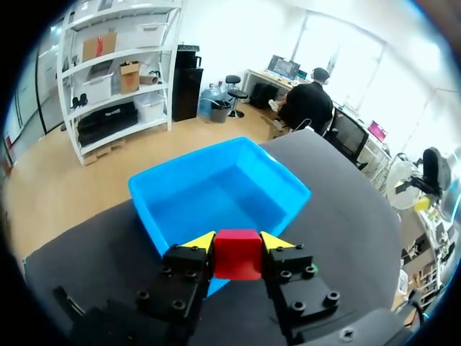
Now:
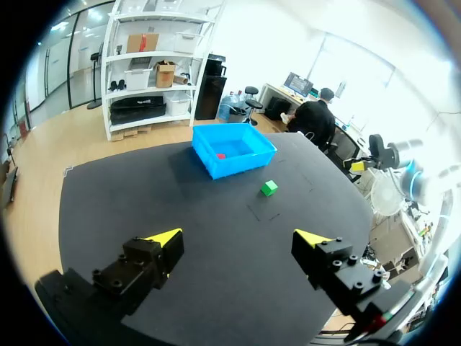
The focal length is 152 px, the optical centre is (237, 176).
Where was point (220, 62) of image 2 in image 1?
[193, 52]
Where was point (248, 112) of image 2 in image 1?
[233, 104]
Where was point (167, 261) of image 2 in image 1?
on the gripper
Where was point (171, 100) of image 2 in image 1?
[142, 105]
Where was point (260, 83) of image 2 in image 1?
[241, 70]
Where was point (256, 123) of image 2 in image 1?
[243, 114]
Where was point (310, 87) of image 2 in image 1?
[297, 69]
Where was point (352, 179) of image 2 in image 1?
[359, 168]
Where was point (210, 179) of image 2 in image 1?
hidden
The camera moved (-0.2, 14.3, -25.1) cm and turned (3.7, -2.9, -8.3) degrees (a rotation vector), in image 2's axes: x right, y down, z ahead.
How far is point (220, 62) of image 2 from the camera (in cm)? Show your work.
Same point in image 1: (193, 52)
Lens distortion: too large to triangulate
Depth by eye ≈ 165.1 cm
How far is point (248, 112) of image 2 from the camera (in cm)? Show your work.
Same point in image 1: (233, 104)
Lens distortion: too large to triangulate
Depth by eye ≈ 246.2 cm
